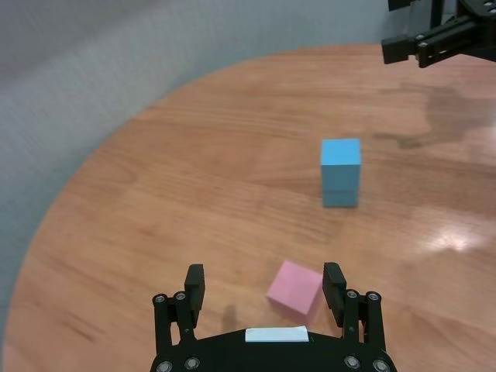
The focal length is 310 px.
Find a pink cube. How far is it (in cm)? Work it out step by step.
Pixel: (295, 291)
Edge pixels: (272, 283), (319, 302)
Size in pixels = √((319 - 272)² + (302 - 283)²) = 51 px
True size ≈ 3.4 cm
Depth = focal length × true size / size in pixels = 310 × 3.4 / 51 = 20.7 cm
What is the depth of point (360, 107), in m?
0.36
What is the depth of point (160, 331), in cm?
13.0
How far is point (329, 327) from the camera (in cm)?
21.3
